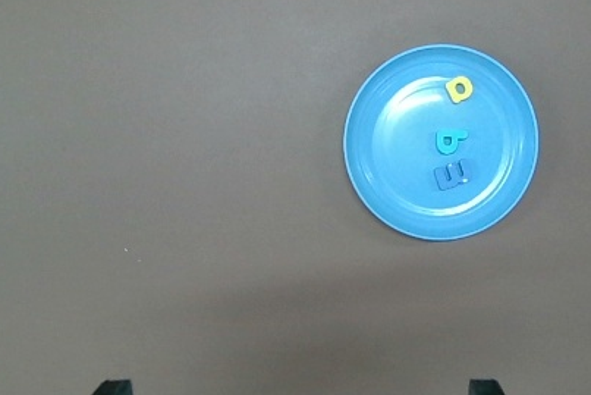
Query: Can you estimate how wide the blue plate at pixel (440, 168) actually is?
Result: 19.5 cm.
Query: Could you estimate how far the blue plate at pixel (440, 168) is from the camera?
Result: 58.8 cm.
